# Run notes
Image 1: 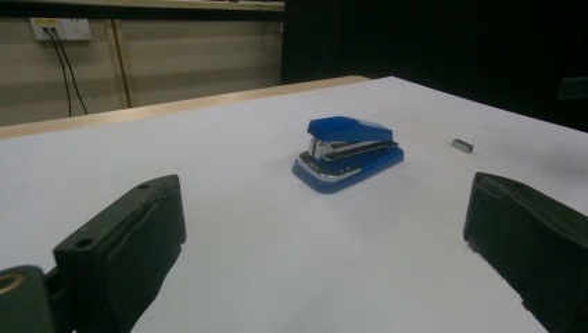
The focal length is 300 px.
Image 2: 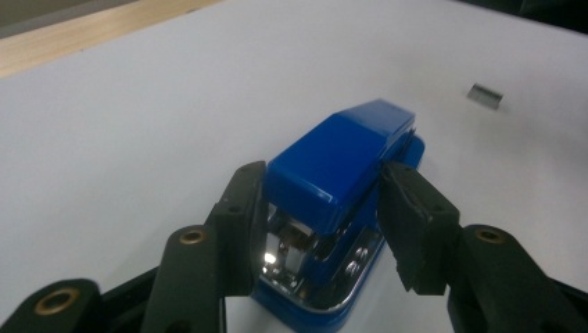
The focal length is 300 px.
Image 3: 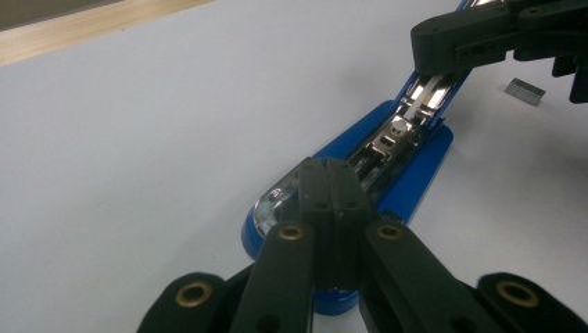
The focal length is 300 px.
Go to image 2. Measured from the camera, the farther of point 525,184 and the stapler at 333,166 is point 525,184.
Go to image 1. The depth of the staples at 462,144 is 39.1 centimeters.
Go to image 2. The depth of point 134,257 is 12.9 centimeters.
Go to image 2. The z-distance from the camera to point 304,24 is 31.0 centimeters.
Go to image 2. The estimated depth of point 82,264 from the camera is 12.5 centimeters.
